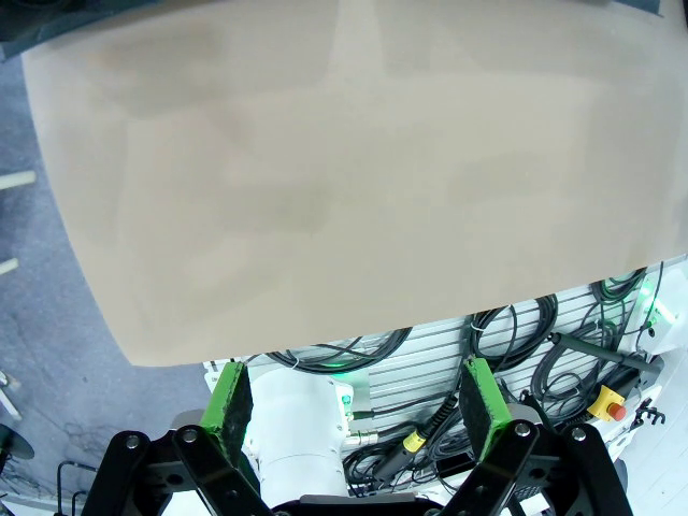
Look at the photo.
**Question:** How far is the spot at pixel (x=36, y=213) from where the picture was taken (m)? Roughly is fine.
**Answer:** Somewhere near 1.05 metres.

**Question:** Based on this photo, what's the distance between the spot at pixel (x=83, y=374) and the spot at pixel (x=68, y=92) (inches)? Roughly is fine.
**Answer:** 66 inches or so.

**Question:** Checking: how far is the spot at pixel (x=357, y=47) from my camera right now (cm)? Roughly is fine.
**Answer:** Looks like 24 centimetres.

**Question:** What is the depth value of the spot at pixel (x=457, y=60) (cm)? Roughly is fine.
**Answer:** It's 25 centimetres away.

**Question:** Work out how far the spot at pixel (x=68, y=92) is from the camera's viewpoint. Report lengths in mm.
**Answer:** Maybe 211 millimetres.

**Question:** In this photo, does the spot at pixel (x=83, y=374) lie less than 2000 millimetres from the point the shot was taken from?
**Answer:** Yes

